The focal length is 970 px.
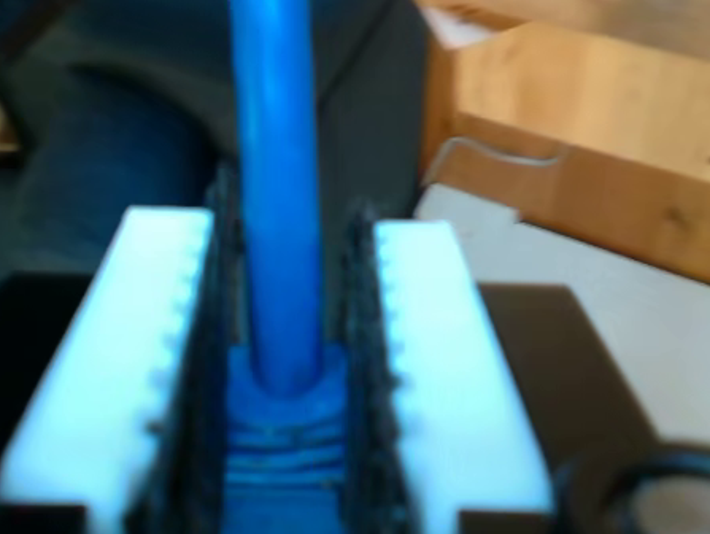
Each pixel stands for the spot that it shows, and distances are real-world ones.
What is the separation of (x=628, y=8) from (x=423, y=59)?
4.339 ft

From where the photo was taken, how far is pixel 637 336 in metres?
1.902

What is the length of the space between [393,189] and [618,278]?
0.506 meters

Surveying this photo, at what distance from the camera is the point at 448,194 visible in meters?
2.128

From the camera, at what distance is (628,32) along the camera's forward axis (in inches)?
19.40

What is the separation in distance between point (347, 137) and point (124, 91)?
42.6 centimetres

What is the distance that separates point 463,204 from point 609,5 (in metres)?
1.629

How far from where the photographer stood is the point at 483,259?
2.018m

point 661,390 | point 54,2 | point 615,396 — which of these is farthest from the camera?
point 661,390

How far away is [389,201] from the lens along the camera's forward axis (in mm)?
1859

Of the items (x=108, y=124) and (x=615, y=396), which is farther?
(x=108, y=124)

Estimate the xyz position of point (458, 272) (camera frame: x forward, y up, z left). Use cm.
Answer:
(9.6, -0.1, -1.0)

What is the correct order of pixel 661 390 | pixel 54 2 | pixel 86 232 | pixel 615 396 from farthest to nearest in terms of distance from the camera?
1. pixel 661 390
2. pixel 86 232
3. pixel 54 2
4. pixel 615 396

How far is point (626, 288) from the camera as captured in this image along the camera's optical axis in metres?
1.973

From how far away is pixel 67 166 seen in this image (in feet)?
3.425

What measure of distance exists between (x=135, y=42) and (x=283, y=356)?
3.669 feet

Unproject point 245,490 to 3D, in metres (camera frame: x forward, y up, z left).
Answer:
(0.105, -0.024, 0.012)

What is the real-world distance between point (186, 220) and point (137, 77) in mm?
1107

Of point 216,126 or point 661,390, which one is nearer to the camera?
point 216,126

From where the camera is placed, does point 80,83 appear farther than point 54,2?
Yes

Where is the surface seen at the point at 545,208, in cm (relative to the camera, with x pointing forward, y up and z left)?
(205.4, 12.2, -40.0)

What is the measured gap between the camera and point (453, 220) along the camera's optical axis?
2082mm

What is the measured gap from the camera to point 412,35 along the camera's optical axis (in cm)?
165.7
